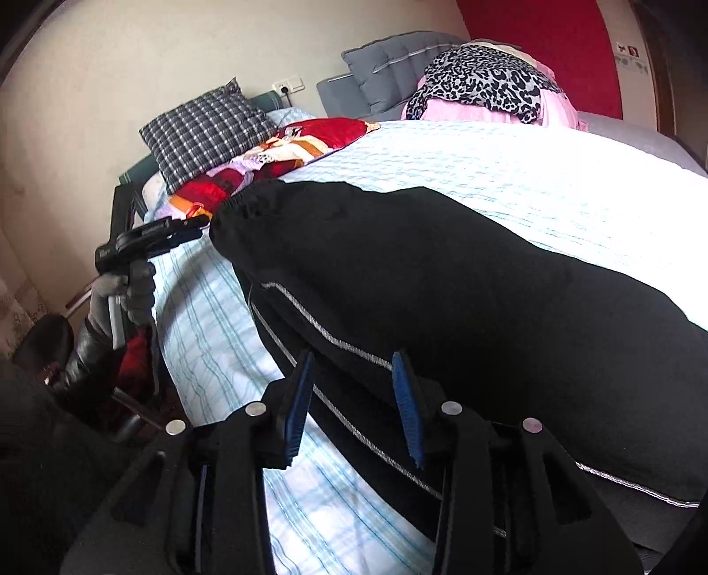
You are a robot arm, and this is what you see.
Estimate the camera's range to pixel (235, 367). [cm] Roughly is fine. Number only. 22
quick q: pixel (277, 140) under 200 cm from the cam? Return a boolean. true
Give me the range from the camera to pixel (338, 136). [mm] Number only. 725
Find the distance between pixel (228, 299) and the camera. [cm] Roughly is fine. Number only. 31
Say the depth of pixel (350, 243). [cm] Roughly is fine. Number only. 27
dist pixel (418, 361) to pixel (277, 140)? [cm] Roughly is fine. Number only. 93
